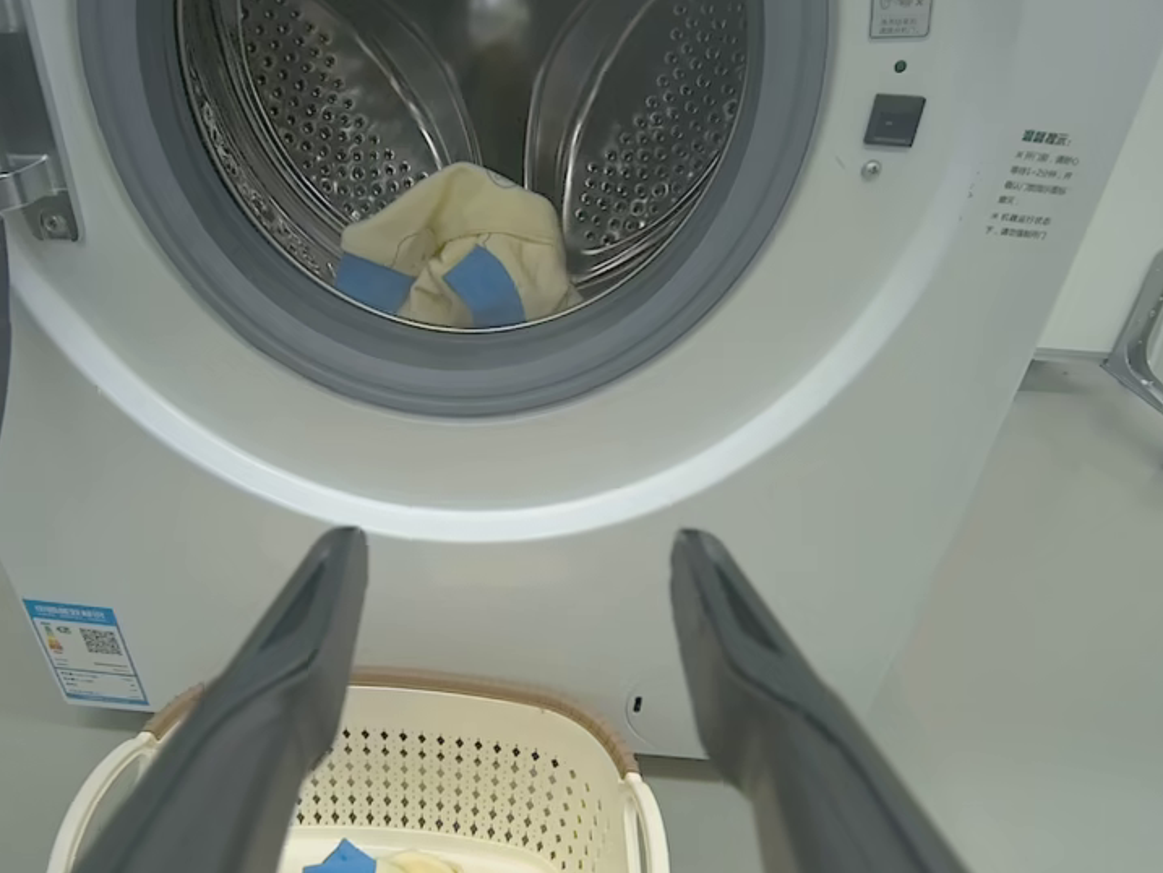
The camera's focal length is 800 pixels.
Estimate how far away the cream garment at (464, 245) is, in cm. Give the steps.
Physical size ≈ 13.8 cm
Edge pixels: (343, 245), (562, 245)
Size in pixels = 562 - 343 = 219 px
Depth = focal length · physical size / size in pixels = 800 · 13.8 / 219 = 50.4 cm
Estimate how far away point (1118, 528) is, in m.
0.88
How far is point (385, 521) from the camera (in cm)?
48.4
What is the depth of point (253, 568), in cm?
50.6
